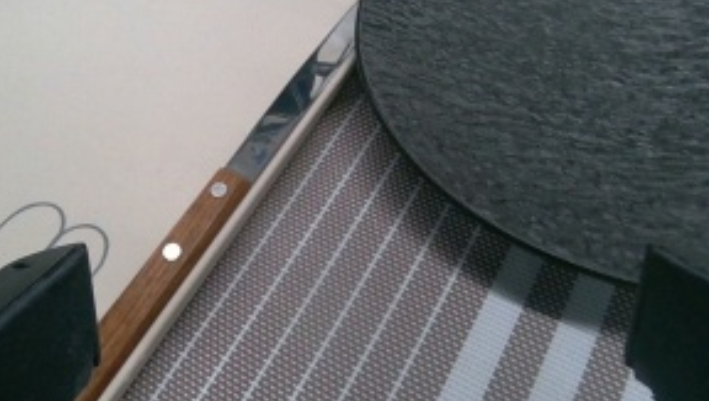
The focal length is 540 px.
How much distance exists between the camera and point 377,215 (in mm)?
193

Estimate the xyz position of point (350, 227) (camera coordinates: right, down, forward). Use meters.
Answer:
(-0.002, 0.010, 0.191)

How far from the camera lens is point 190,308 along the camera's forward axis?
176 mm

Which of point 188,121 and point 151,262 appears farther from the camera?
point 188,121

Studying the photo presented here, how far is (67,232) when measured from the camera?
0.19 metres

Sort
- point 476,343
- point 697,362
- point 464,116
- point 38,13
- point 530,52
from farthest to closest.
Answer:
point 38,13
point 530,52
point 464,116
point 476,343
point 697,362

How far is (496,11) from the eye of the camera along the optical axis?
0.23 meters

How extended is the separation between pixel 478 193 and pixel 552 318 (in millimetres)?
46

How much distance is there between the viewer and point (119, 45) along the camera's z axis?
0.795 ft

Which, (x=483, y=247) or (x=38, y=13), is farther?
(x=38, y=13)

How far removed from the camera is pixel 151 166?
20.7 centimetres

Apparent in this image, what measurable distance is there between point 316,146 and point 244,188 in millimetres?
37

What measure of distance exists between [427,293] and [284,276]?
0.05 m

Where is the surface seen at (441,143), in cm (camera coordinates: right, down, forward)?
(2.9, -1.9, 18.4)

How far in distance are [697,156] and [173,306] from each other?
179 millimetres

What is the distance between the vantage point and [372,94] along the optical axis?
0.631ft

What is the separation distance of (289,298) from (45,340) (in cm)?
10.9

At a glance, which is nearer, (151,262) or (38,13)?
(151,262)

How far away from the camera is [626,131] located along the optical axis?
19.6cm

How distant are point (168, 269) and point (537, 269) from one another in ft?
0.40

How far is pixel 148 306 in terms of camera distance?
16.3 cm

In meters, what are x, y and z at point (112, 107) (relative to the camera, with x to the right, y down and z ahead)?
(-0.104, -0.040, 0.223)

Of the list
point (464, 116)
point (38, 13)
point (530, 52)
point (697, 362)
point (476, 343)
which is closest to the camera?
point (697, 362)
